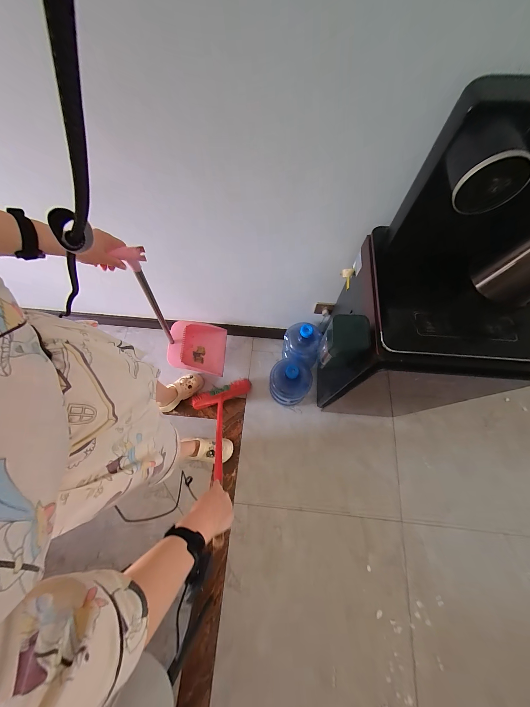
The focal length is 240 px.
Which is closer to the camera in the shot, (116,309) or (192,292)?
(192,292)

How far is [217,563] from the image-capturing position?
106.7 cm

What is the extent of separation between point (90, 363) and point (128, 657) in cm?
34.4

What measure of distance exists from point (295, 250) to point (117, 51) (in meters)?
0.570

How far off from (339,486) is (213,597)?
0.722 m

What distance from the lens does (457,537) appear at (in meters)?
1.109

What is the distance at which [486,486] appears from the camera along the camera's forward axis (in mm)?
1220

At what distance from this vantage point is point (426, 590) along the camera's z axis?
1025mm

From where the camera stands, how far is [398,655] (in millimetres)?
976

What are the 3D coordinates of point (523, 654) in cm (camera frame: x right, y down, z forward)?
(114.0, 132.9, 107.0)

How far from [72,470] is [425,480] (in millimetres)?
1478

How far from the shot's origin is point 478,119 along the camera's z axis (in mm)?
370

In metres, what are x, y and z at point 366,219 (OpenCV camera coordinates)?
(0.277, -0.367, 0.663)

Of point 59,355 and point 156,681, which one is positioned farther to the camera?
point 156,681

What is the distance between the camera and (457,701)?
3.270ft

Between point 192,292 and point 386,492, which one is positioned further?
point 386,492

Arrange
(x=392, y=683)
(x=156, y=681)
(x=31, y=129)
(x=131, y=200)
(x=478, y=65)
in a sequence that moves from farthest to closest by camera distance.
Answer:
(x=392, y=683) > (x=156, y=681) > (x=131, y=200) > (x=478, y=65) > (x=31, y=129)

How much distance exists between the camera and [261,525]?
3.754 feet

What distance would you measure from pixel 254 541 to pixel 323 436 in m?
0.578

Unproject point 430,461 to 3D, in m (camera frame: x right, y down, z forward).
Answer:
(0.861, 0.561, 1.261)

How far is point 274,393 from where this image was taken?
120.6cm

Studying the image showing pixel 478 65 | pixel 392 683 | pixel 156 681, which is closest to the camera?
pixel 478 65

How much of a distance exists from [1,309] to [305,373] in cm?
101.7
